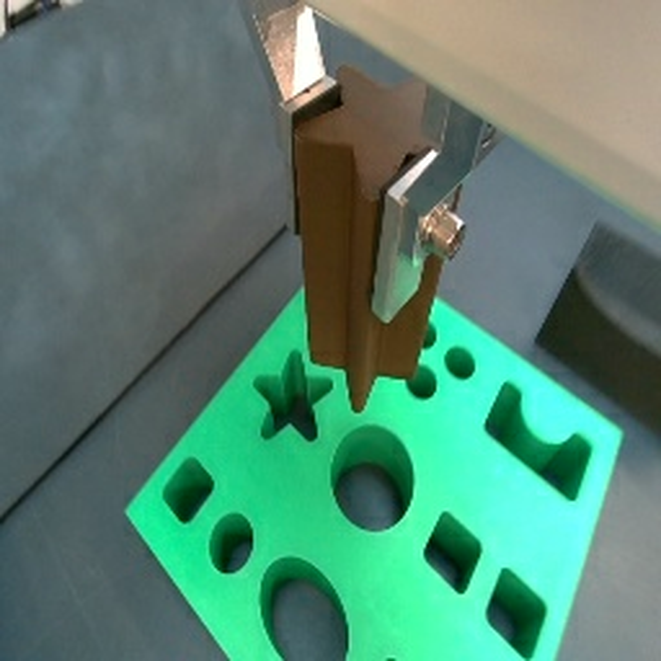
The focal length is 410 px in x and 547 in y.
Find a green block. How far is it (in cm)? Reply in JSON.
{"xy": [502, 476], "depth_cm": 25.3}
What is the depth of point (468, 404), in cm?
27.6
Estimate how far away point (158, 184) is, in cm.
35.1
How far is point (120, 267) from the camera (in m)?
0.335
